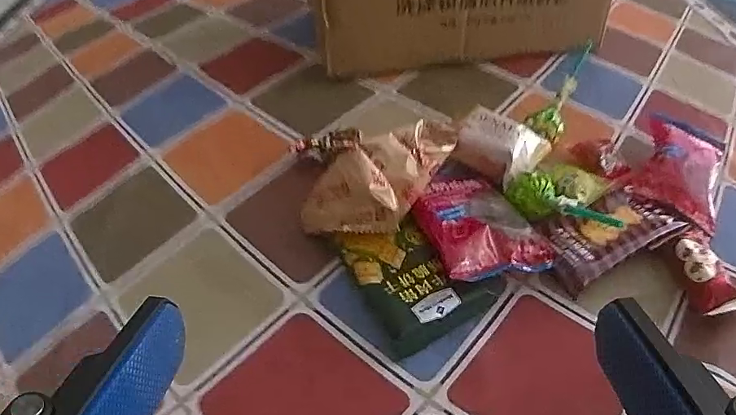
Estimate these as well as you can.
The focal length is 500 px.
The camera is 20 cm above the table.
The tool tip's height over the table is 8 cm.
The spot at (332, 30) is 5 cm above the table.
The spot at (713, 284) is 2 cm above the table.
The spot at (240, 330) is 0 cm above the table.
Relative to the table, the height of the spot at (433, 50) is 2 cm.
